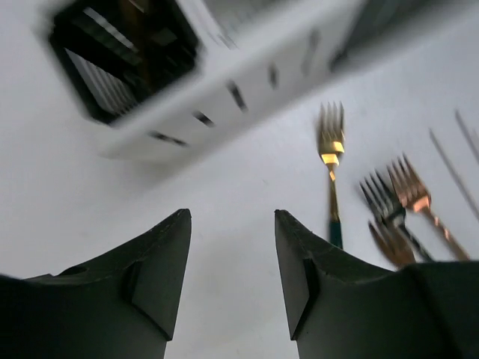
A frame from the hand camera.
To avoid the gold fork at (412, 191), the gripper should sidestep left.
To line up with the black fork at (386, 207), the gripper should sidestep right.
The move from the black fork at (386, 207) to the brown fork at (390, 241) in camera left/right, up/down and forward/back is 0.3cm right, 3.2cm down and 0.2cm back.
